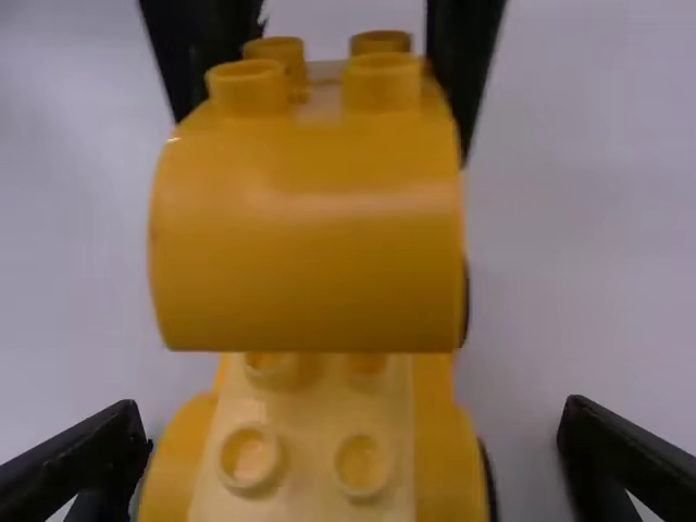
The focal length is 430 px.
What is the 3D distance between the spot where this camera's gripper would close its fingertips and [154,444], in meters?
0.052

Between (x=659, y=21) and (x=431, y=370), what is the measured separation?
27.1cm

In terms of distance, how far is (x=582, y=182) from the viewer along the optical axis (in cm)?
15.7

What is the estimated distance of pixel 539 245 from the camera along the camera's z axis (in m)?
0.140

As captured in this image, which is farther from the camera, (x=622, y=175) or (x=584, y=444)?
(x=622, y=175)

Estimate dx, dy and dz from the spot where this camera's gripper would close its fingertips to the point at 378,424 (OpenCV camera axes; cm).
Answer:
(0.4, -1.2, -3.4)

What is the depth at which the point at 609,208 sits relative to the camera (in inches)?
5.84

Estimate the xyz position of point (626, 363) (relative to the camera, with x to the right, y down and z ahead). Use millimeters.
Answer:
(74, 26, 113)

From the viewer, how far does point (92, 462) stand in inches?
3.04

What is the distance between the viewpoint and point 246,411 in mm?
63

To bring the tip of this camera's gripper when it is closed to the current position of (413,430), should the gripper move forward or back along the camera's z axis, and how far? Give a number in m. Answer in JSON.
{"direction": "back", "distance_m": 0.033}

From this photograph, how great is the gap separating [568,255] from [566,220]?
0.052 feet

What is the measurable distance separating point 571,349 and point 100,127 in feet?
0.697

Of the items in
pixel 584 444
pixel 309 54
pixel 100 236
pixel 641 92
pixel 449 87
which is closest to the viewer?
pixel 449 87

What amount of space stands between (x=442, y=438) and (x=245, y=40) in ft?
0.240

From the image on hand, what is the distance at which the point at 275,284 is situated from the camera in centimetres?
4.6

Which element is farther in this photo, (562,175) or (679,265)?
(562,175)

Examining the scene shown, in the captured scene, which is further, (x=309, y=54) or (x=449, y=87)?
(x=309, y=54)

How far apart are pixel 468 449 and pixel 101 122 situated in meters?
0.214

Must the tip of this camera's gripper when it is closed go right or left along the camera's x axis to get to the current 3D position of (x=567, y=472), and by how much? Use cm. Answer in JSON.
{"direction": "right", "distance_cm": 4.6}

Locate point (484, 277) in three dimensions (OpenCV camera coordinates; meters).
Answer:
(0.042, 0.004, 0.133)

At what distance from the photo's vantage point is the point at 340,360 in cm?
6.4

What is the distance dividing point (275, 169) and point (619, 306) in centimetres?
11.9

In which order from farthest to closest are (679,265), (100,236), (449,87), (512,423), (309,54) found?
(309,54) → (100,236) → (679,265) → (512,423) → (449,87)

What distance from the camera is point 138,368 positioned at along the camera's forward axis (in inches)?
4.72

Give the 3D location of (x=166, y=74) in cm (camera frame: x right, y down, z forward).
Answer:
(-2.6, -2.8, 6.1)

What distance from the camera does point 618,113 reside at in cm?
18.2
